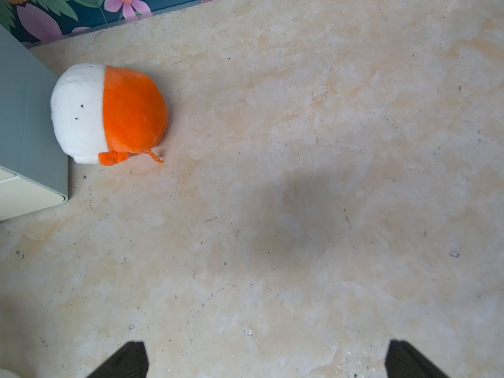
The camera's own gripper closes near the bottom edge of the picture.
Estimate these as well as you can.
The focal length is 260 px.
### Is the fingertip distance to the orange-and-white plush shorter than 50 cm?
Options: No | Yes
Yes

